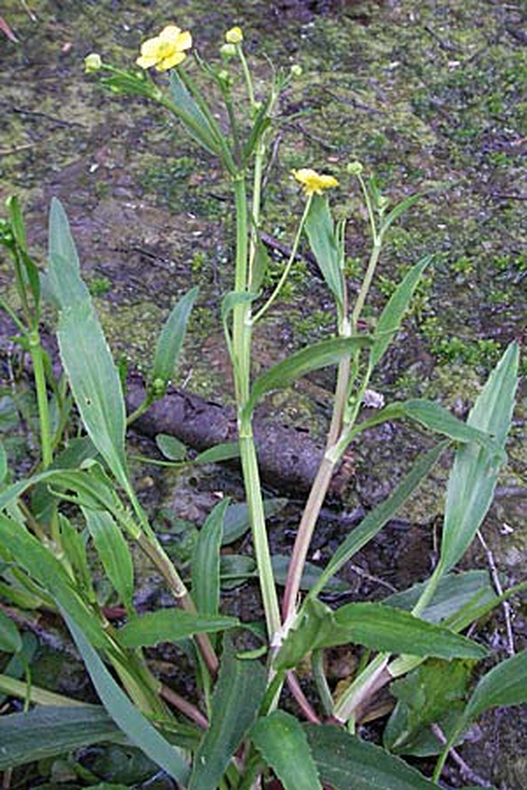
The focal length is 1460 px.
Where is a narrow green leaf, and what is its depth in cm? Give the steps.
Location: (478, 460)
Endpoints: (445, 571), (513, 343)
Size in pixels = sqrt((513 - 445)^2 + (571 - 343)^2) = 238 px
Actual size: about 9.8 cm
Distance = focal length * actual size / size in pixels = 1460 * 9.8 / 238 = 60.1 cm
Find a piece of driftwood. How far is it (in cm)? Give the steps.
Location: (222, 427)
Endpoints: (127, 394), (346, 480)
Size in pixels = sqrt((346 - 127)^2 + (480 - 394)^2) = 235 px
Actual size: about 11.9 cm
Distance = focal length * actual size / size in pixels = 1460 * 11.9 / 235 = 73.9 cm
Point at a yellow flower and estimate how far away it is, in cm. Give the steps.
Location: (166, 50)
Endpoints: (137, 64), (188, 34)
Size in pixels = sqrt((188 - 137)^2 + (64 - 34)^2) = 59 px
Actual size: about 2.4 cm
Distance = focal length * actual size / size in pixels = 1460 * 2.4 / 59 = 59.4 cm
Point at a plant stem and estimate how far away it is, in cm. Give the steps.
Location: (243, 399)
Endpoints: (236, 181), (271, 638)
Size in pixels = sqrt((271 - 236)^2 + (638 - 181)^2) = 458 px
Actual size: about 19.4 cm
Distance = focal length * actual size / size in pixels = 1460 * 19.4 / 458 = 61.8 cm
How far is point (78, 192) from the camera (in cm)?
95.8
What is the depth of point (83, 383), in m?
0.570
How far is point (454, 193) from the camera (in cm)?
96.3
